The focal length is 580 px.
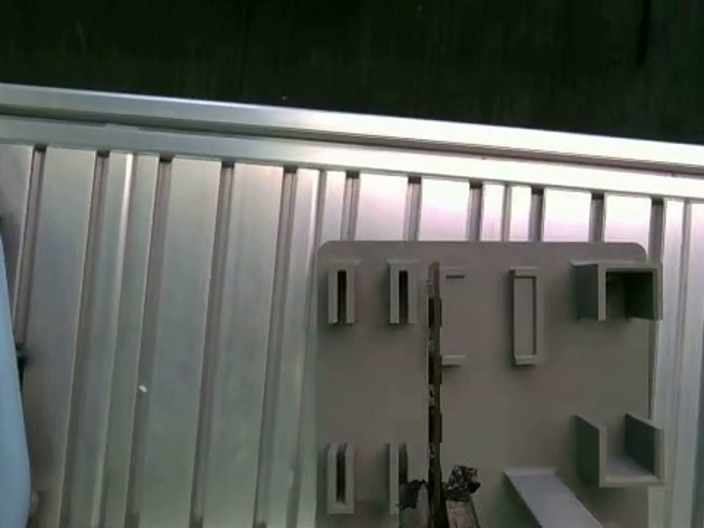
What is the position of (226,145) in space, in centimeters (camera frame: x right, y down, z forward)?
(-7.8, -7.4, 37.1)

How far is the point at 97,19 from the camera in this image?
122.7 cm

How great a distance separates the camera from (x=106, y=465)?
0.368 m

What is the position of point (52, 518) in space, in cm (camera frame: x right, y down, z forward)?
(-18.3, 15.6, 36.8)

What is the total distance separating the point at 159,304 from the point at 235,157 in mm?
103

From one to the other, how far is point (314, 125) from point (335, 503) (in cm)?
22.8

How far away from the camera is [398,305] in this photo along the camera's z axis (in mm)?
335

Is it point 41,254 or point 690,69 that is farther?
point 690,69

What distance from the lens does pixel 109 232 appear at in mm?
373

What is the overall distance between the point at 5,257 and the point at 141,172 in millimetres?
98

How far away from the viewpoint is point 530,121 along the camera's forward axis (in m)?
1.168

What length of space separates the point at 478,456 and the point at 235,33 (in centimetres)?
108.4

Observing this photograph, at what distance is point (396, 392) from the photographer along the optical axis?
1.167 feet

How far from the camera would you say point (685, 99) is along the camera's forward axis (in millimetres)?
1167

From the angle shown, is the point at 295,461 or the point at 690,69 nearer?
the point at 295,461

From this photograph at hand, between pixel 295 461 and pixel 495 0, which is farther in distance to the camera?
pixel 495 0

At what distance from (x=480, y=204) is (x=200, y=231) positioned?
177 millimetres

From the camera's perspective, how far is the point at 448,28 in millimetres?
1185

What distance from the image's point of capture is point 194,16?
1212mm

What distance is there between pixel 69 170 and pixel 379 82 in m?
0.897

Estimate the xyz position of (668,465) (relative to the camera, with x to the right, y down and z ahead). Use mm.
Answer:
(202, 129, 354)
